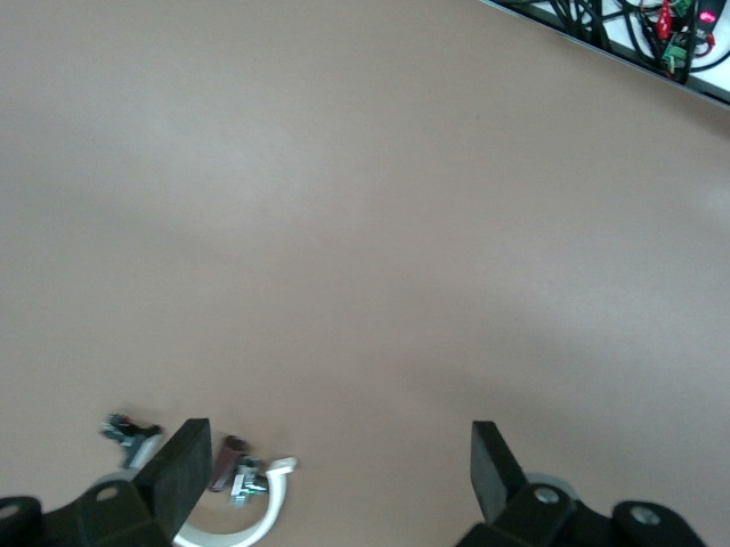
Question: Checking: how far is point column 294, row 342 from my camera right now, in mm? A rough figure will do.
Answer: about 526mm

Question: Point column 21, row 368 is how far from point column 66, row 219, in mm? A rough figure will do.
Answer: about 194mm

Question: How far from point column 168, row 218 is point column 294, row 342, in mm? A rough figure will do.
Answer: about 208mm

